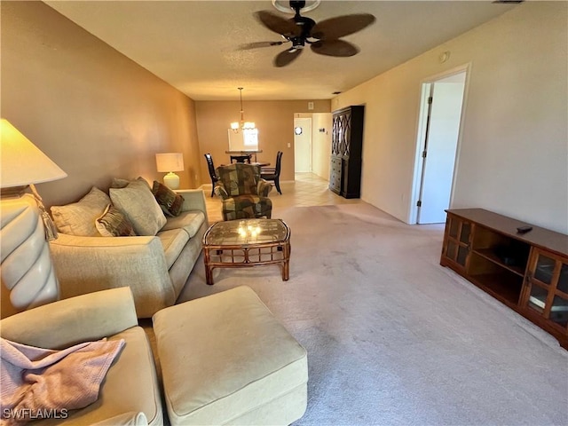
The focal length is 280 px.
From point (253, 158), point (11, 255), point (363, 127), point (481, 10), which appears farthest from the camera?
point (253, 158)

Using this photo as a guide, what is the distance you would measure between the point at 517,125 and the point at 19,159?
3491 mm

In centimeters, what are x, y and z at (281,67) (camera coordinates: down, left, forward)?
(-217, 3, 412)

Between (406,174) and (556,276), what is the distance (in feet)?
8.91

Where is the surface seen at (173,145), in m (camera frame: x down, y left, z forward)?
(-1.29, 2.13, 5.32)

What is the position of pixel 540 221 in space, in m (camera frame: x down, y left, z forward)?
(0.07, -2.09, 2.26)

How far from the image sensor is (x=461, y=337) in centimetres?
186

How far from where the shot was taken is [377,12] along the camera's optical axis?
2357mm

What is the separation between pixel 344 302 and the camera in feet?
7.51

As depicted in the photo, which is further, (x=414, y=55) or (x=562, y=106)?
(x=414, y=55)

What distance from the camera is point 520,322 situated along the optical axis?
6.58 feet

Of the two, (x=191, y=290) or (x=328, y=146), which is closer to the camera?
(x=191, y=290)

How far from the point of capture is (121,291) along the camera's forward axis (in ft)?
4.50

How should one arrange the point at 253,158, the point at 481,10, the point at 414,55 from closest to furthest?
the point at 481,10, the point at 414,55, the point at 253,158

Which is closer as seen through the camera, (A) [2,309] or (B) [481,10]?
(A) [2,309]

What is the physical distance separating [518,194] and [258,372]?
8.74ft

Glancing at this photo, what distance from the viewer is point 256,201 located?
3.96m

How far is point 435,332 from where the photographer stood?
1.91 meters

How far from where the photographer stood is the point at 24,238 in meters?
1.41

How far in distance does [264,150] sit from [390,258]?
18.8 feet

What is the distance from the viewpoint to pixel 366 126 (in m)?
5.58

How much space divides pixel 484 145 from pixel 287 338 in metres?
2.79

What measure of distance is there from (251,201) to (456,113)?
3.13 meters
